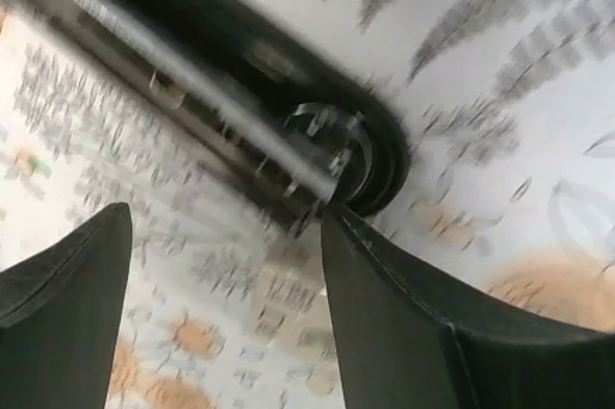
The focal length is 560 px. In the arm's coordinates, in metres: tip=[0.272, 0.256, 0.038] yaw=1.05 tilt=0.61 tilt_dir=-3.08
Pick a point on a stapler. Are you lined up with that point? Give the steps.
Stapler: at (166, 52)
Where the gripper would land if it went straight down: (256, 179)
Offset right in the picture ≈ -0.014 m
Offset up in the picture ≈ 0.044 m
Picture right, in the arm's axes = (cos(yaw), sin(yaw)) = (cos(1.05), sin(1.05)) = (0.498, 0.867)
Picture up, in the arm's axes = (-sin(yaw), cos(yaw)) = (-0.867, 0.498)
Move = offset right * picture right + offset up * picture up = -0.014 * (0.498, 0.867) + 0.044 * (-0.867, 0.498) = (-0.045, 0.010) m
Target = tip + move = (0.272, 0.256) + (-0.045, 0.010) = (0.227, 0.266) m
Length of the move = sqrt((-0.045)^2 + 0.010^2) = 0.046 m
Lined up (within 0.02 m)? 0.046 >= 0.02, so no
